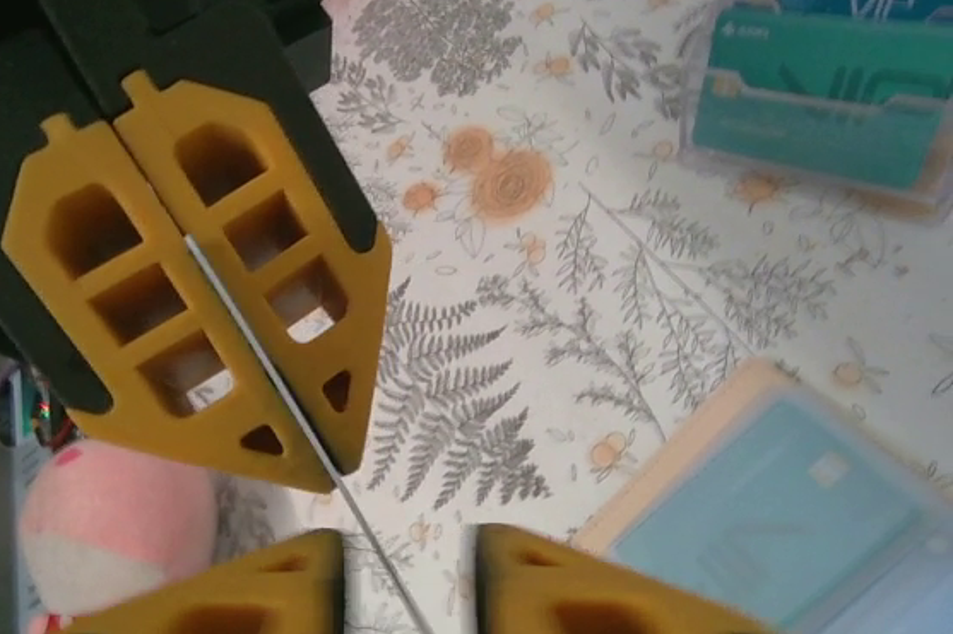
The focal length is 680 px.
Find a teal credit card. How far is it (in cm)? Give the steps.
Pixel: (825, 94)
Endpoints: (810, 170), (840, 17)
Size in the image = √((840 − 810)² + (170 − 17)²) = 156 px
Physical size ≈ 5.7 cm
Distance = focal length × physical size ÷ size in the image = 680 × 5.7 ÷ 156 = 24.8 cm
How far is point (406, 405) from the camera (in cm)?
33.7
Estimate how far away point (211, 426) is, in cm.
9.6
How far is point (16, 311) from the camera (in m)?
0.09
